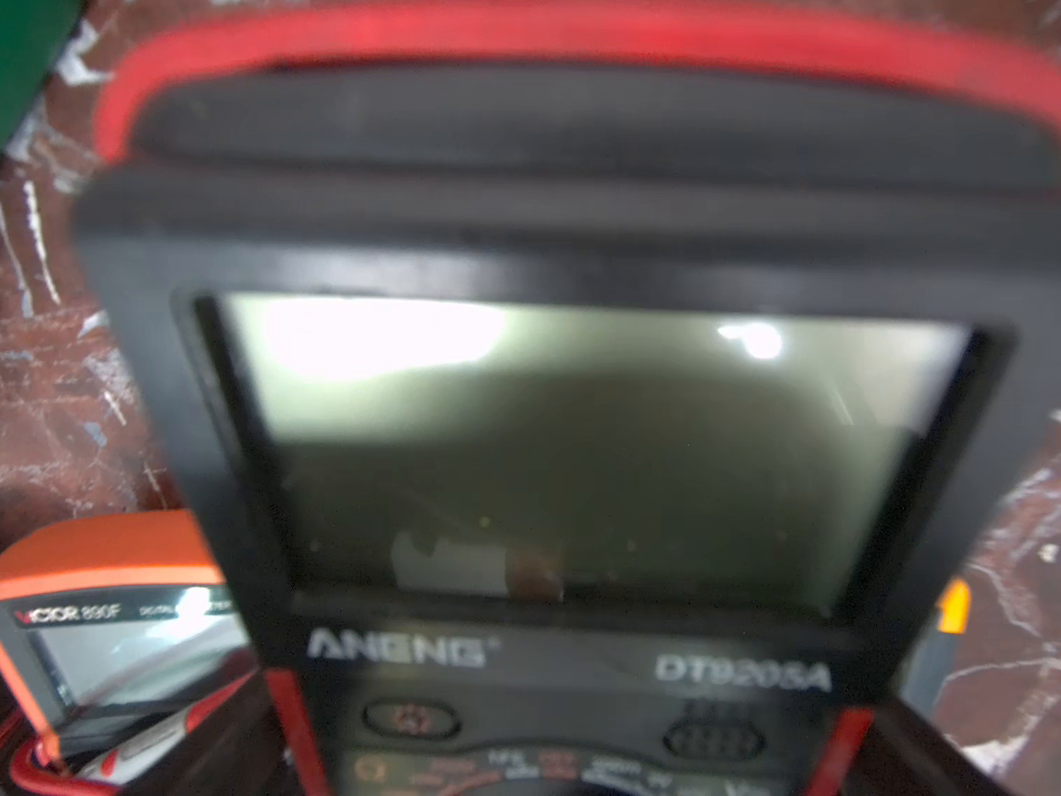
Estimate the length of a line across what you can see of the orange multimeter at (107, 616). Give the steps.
True size ≈ 5.9 cm
Endpoints: (57, 523), (161, 717)
Size in the image = √((161 − 57)² + (717 − 523)²) = 220 px
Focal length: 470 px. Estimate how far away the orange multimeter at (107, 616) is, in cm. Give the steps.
Depth = focal length × true size ÷ size in the image = 470 × 5.9 ÷ 220 = 12.6 cm
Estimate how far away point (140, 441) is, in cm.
15.7
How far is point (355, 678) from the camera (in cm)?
6.1
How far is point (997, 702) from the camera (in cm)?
19.5
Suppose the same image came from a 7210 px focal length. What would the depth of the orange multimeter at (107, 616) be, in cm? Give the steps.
Depth = focal length × true size ÷ size in the image = 7210 × 5.9 ÷ 220 = 193.4 cm
